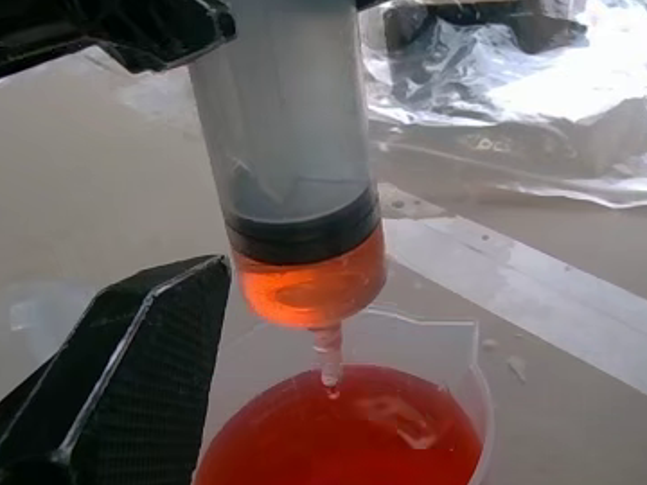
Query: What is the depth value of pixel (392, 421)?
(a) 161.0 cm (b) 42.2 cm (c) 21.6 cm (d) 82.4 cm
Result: c
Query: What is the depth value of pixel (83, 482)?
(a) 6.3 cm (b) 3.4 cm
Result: a
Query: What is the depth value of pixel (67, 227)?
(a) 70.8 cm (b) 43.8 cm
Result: b
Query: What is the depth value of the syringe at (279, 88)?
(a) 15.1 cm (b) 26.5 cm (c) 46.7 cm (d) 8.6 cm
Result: a
